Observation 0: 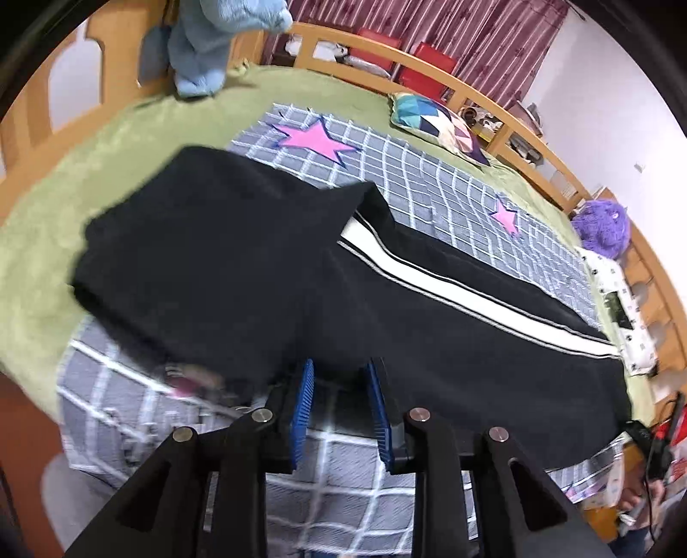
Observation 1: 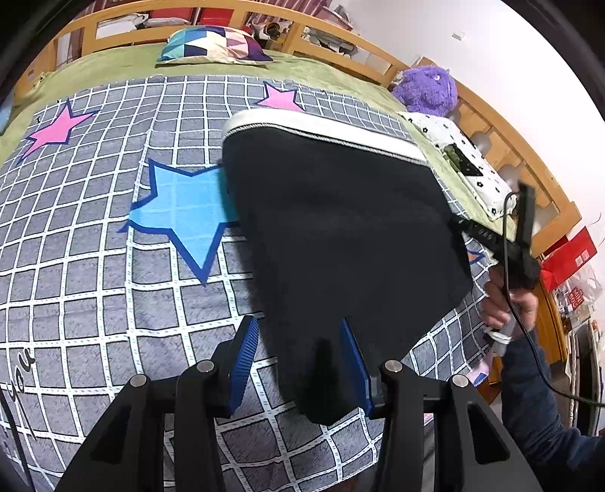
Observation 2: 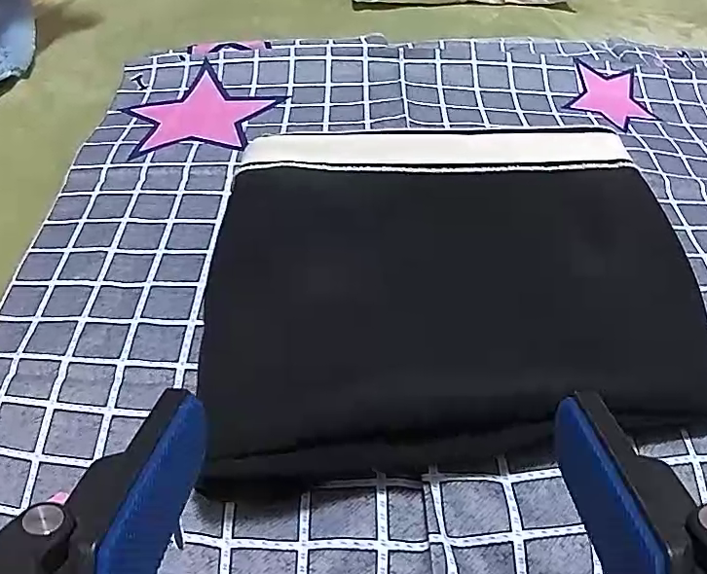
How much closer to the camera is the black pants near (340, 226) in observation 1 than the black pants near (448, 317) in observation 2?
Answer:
163 mm
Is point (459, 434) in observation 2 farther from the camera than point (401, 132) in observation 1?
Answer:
No
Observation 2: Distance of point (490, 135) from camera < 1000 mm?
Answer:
Yes
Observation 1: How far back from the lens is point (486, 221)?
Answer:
581 mm
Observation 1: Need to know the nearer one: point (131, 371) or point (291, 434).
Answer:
Point (131, 371)
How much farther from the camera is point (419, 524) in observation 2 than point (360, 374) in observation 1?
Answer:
233 mm
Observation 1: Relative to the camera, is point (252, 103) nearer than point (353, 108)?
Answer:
Yes
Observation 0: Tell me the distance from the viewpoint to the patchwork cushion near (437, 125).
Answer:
649 mm
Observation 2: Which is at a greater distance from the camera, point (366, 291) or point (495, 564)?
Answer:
Point (366, 291)
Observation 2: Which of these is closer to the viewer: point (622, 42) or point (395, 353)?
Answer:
Point (395, 353)
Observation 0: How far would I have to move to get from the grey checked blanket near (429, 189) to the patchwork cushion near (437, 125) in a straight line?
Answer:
408 mm
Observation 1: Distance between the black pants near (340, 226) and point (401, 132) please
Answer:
577 mm
